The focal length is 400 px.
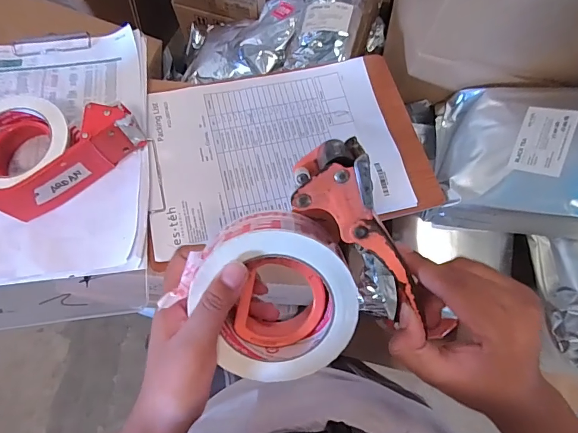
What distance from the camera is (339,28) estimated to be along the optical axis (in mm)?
619

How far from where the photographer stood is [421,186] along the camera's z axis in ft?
1.53

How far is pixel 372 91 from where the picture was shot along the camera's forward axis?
507mm

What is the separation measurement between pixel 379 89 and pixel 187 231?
0.983 ft

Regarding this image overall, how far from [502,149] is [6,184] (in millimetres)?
523

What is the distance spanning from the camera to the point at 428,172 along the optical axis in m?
0.47

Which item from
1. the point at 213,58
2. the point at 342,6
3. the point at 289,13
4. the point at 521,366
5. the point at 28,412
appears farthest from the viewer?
the point at 28,412

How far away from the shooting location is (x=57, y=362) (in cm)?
130.0

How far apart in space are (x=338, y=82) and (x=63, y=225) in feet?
1.20

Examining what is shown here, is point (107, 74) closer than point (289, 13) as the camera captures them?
Yes

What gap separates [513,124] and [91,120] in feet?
1.51

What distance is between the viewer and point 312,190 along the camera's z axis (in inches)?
8.82

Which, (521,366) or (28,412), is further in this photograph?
(28,412)

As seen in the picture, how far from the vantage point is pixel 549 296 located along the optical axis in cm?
49.2

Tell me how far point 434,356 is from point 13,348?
1.43m

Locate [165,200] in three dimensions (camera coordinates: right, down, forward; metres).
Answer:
(-0.138, -0.018, 0.442)

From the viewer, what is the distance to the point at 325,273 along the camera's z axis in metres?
0.25

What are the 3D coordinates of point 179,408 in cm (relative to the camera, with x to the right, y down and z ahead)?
(-6.7, 11.8, 24.3)

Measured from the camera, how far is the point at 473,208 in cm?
45.4

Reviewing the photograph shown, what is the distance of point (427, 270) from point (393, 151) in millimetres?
257

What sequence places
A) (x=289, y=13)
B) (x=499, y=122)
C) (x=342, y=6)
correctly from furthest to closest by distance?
(x=289, y=13) > (x=342, y=6) > (x=499, y=122)

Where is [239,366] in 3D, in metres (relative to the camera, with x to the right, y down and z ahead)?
(-0.033, 0.101, 0.268)

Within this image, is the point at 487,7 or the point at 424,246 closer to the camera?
the point at 487,7
